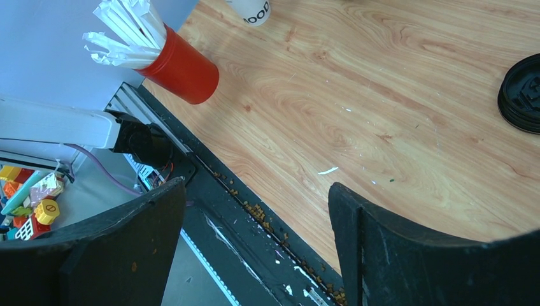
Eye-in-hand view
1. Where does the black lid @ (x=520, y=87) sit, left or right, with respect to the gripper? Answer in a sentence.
The lateral correction needed for the black lid @ (x=520, y=87) is to the right.
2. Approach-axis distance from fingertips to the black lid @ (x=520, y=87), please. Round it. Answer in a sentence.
In the pointing direction, the distance still to close between the jaws and the black lid @ (x=520, y=87) is 0.19 m.
